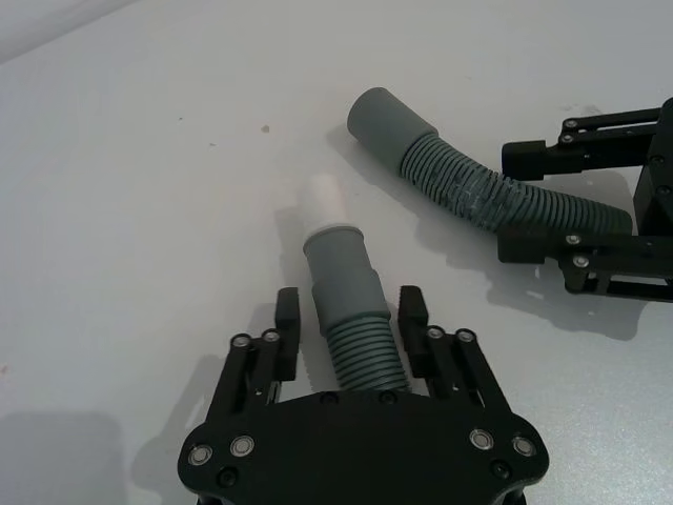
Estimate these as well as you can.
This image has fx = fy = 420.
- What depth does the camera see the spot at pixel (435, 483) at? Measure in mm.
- 82 mm
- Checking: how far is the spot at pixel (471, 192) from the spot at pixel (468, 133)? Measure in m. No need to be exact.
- 0.06 m
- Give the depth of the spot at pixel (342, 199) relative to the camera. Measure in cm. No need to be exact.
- 18 cm
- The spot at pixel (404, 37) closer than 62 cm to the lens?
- yes
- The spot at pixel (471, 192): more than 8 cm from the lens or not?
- yes
